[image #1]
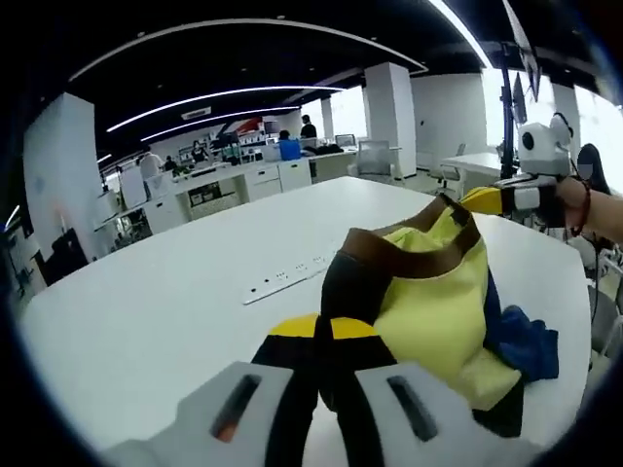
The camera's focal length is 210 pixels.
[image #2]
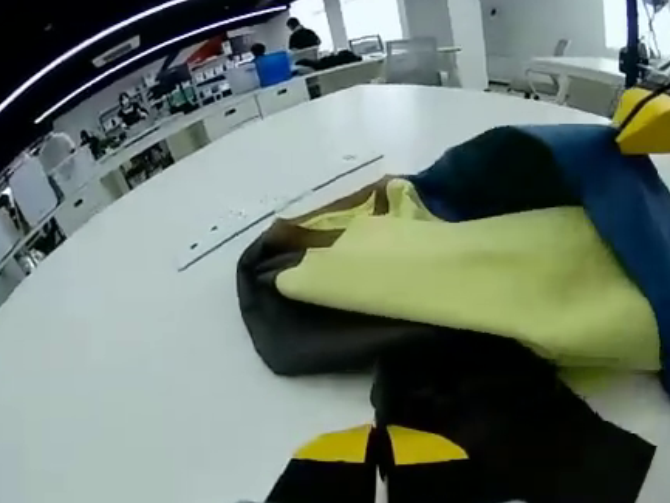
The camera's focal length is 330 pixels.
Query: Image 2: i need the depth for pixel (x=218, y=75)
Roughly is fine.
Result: 5.0 meters
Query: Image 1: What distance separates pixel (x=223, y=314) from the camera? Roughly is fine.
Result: 0.3 meters
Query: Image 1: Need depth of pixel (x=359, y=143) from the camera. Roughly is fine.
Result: 2.7 meters
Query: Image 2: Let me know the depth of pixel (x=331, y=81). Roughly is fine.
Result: 3.0 meters
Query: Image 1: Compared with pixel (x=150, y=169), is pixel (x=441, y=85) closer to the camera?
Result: no
